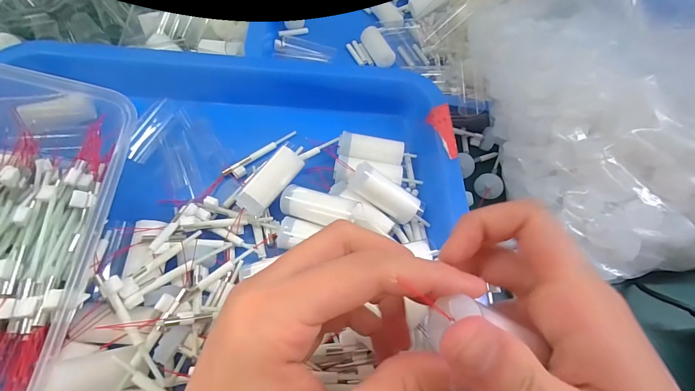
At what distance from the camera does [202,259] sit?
198mm

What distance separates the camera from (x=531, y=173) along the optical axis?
23.9 cm

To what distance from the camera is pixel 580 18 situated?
1.035 feet

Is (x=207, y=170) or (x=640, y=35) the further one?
(x=640, y=35)

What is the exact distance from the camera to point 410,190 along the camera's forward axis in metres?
0.250

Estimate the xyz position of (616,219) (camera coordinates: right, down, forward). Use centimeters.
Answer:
(16.6, 1.5, 20.5)

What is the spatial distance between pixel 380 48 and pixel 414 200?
17.9 centimetres

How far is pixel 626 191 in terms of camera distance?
8.00 inches

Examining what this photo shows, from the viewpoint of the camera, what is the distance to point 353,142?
24.8 centimetres

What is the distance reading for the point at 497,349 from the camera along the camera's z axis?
0.293 feet

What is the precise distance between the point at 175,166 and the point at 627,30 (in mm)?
404

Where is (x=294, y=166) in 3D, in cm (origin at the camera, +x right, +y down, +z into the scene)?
(-3.5, -1.9, 22.2)

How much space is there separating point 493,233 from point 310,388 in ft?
0.285

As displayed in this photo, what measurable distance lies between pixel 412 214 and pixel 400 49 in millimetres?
207

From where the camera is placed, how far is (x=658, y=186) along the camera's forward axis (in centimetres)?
21.1

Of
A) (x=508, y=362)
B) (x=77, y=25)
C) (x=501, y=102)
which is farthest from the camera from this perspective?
(x=77, y=25)

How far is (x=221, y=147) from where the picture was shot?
0.245 m

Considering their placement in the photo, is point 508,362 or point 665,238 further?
point 665,238

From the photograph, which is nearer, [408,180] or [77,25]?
[408,180]

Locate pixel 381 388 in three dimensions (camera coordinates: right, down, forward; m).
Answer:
(0.011, 0.060, 0.104)

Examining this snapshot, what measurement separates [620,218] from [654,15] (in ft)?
0.731

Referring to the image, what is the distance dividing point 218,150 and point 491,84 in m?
0.220

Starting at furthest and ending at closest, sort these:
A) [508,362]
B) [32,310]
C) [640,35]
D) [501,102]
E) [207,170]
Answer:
1. [640,35]
2. [501,102]
3. [207,170]
4. [32,310]
5. [508,362]
